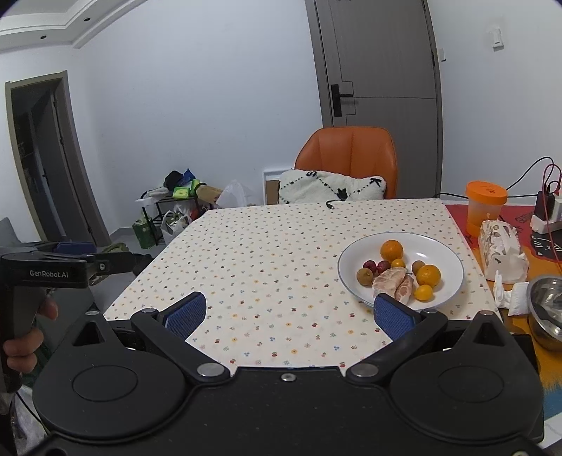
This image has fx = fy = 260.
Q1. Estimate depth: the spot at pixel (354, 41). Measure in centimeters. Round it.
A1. 141 centimeters.

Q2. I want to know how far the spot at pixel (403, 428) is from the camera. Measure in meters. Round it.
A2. 0.04 meters.

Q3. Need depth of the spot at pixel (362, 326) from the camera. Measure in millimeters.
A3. 339 millimeters.

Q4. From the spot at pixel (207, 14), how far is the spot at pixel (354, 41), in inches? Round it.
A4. 45 inches.

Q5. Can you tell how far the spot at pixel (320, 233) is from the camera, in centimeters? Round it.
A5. 59 centimeters.

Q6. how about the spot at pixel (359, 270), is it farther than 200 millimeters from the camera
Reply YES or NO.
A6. YES.

